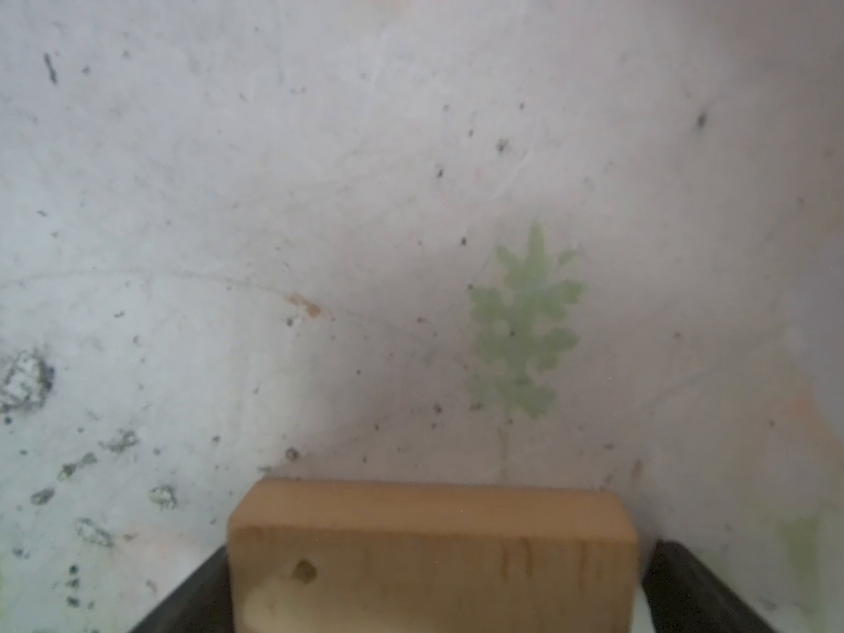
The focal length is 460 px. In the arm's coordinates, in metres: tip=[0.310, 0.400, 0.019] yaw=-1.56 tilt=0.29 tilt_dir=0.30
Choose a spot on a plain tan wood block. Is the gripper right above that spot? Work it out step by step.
Plain tan wood block: pixel (434, 566)
Where the gripper would land: (444, 568)
Error right in the image ~ -0.001 m
Error up in the image ~ 0.008 m
Image right, in the arm's axes = (cos(yaw), sin(yaw)) = (cos(-1.56), sin(-1.56)) = (0.011, -1.000)
Image up, in the arm's axes = (-sin(yaw), cos(yaw)) = (1.000, 0.011)
Move = error right * image right + error up * image up = -0.001 * (0.011, -1.000) + 0.008 * (1.000, 0.011) = (0.008, 0.001) m
New position = tip + move = (0.310, 0.400) + (0.008, 0.001) = (0.318, 0.401) m
Length of the move = sqrt(0.008**2 + 0.001**2) = 0.008 m
Lined up (within 0.02 m)? 0.008 < 0.02, so yes
